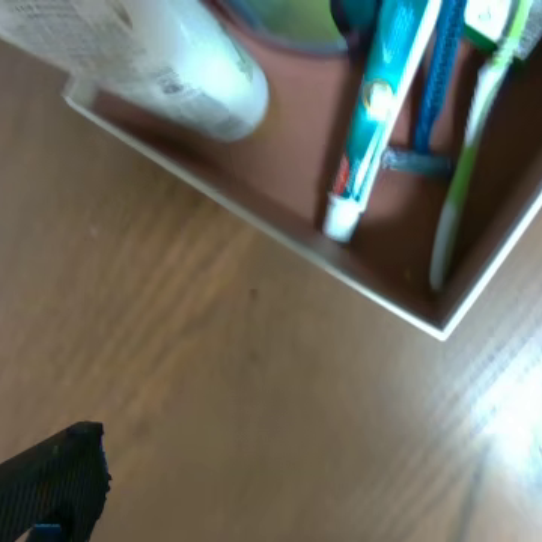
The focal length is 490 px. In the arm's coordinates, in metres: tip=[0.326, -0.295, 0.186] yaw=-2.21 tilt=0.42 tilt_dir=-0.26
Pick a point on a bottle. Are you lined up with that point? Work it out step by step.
Bottle: at (152, 47)
Where the gripper would land: (382, 309)
Error right in the image ≈ -0.064 m
Error up in the image ≈ 0.099 m
Image right, in the arm's axes = (cos(yaw), sin(yaw)) = (cos(-2.21), sin(-2.21)) = (-0.597, -0.803)
Image up, in the arm's axes = (-sin(yaw), cos(yaw)) = (0.803, -0.597)
Move = error right × image right + error up × image up = -0.064 × (-0.597, -0.803) + 0.099 × (0.803, -0.597) = (0.118, -0.008) m
New position = tip + move = (0.326, -0.295) + (0.118, -0.008) = (0.444, -0.303) m
Length of the move = √(0.118² + (-0.008)²) = 0.118 m
Lined up (within 0.02 m)? 0.118 ≥ 0.02, so no
